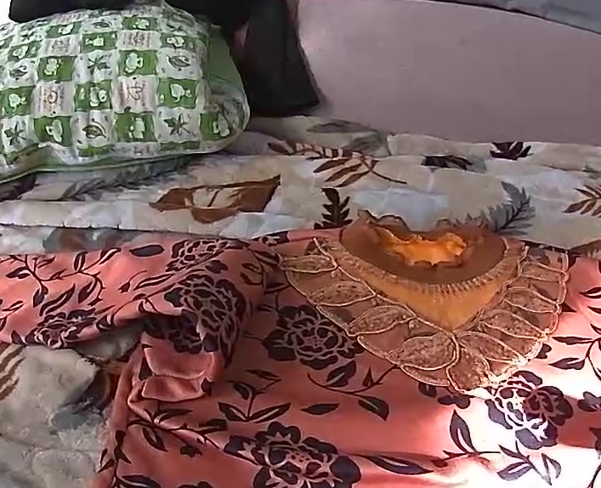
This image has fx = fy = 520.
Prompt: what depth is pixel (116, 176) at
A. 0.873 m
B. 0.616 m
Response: B. 0.616 m

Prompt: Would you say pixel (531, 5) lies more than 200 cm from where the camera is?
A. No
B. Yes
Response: A. No

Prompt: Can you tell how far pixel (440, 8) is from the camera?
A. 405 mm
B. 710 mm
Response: B. 710 mm

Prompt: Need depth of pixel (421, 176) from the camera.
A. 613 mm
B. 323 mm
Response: A. 613 mm

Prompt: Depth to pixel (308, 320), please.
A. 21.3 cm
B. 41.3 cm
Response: B. 41.3 cm

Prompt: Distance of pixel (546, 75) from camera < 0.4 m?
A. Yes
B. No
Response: B. No

